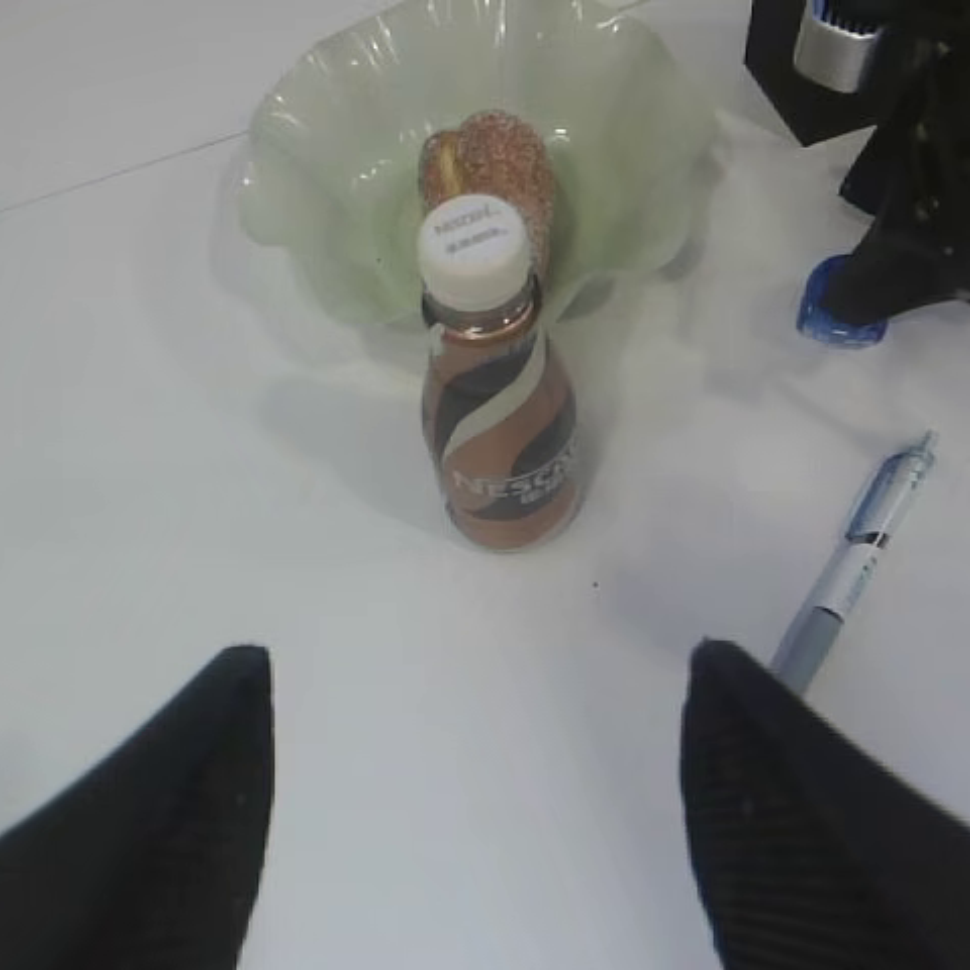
What forward distance along the tool axis separates the fingertips from the bottle near (500, 415)?
=> 8.1in
What forward distance along the tool axis separates the fingertips from the blue pen near (890, 496)?
=> 10.2in
Is the blue pen near (890, 496) further left than the gripper is?
=> no
How far does the bottle near (500, 415) sit to either side of the jaws?
=> 0.4in right
